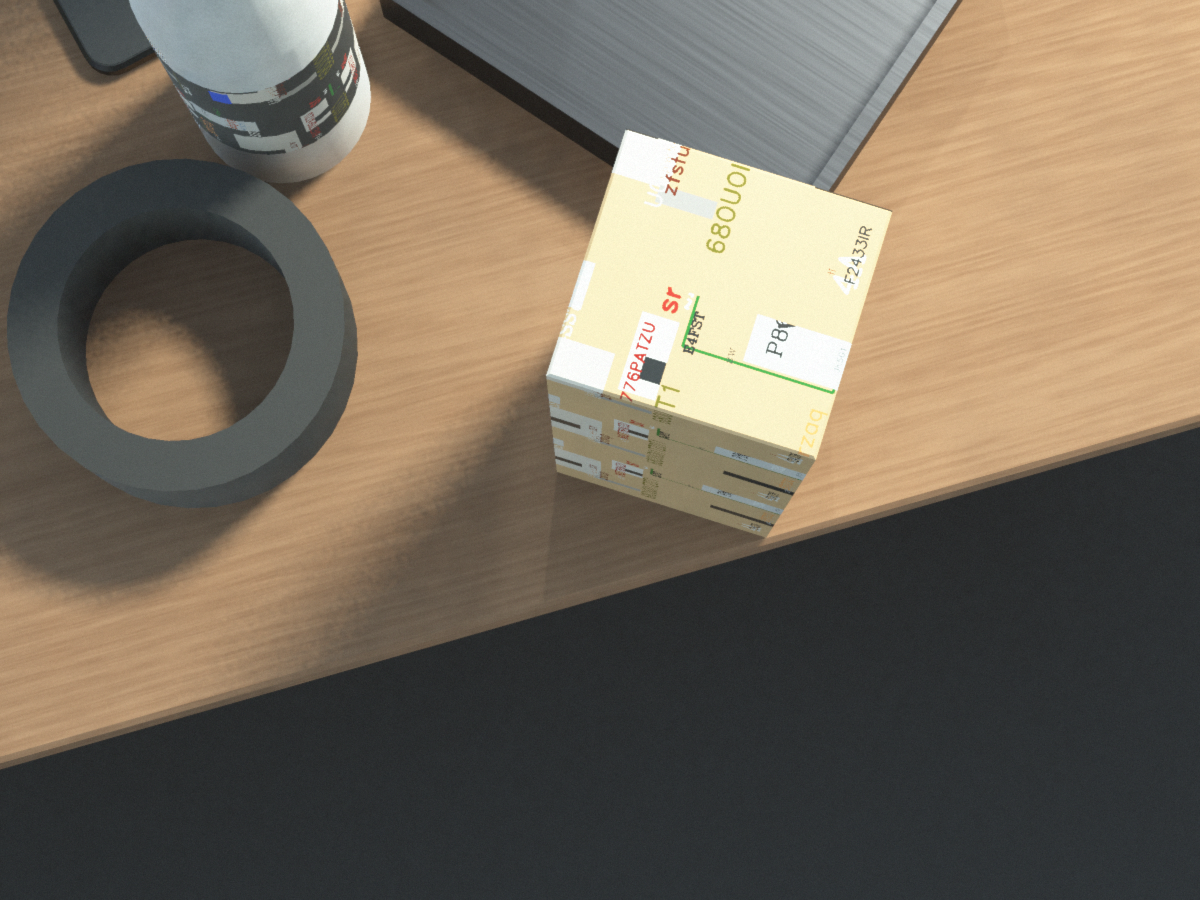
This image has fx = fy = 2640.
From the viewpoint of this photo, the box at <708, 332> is 0.69 metres away.
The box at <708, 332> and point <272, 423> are 0.20 metres apart.
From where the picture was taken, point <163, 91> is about 0.91 metres away.
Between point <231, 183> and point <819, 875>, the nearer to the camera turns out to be point <231, 183>.
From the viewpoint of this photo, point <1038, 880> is 1.69 metres away.
